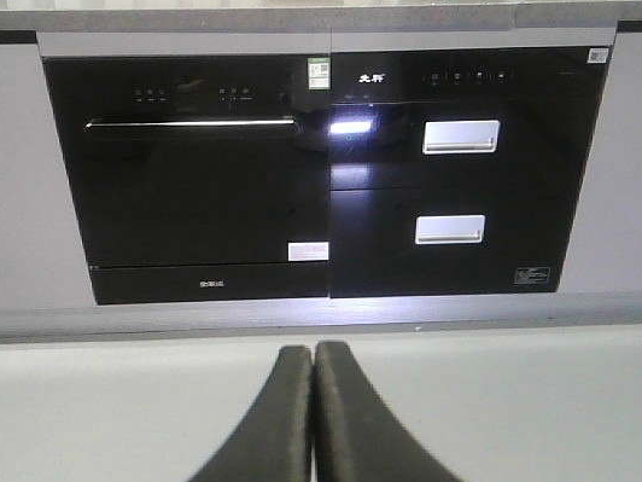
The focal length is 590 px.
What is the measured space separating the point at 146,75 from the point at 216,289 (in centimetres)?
56.0

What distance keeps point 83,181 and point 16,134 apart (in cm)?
16.0

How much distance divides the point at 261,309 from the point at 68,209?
21.06 inches

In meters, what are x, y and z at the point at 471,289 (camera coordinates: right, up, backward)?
(0.385, -0.124, -1.559)

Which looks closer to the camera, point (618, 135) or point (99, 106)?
point (99, 106)

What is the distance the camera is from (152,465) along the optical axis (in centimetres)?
126.9

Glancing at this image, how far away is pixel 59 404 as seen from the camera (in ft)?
4.667

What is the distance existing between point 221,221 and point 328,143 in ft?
1.050

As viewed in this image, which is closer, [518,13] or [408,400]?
[518,13]

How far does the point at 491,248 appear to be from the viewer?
1.500m

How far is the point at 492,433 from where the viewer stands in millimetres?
1352

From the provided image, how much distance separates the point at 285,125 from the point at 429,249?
480 mm

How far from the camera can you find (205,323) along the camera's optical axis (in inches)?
63.18

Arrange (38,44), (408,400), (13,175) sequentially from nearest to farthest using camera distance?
1. (38,44)
2. (13,175)
3. (408,400)

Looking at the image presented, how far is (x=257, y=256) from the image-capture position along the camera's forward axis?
1.478 m

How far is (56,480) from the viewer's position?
116.7 cm

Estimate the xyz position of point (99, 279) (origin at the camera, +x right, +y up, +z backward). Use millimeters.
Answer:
(-545, -95, -1481)

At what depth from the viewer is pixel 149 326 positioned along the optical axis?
1610 millimetres

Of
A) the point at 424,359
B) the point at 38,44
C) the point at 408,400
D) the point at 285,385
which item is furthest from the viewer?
the point at 424,359

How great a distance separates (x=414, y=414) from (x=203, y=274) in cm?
60.3

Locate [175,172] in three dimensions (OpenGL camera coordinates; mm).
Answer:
(-318, 150, -1309)

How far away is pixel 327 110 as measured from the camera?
1.285 meters
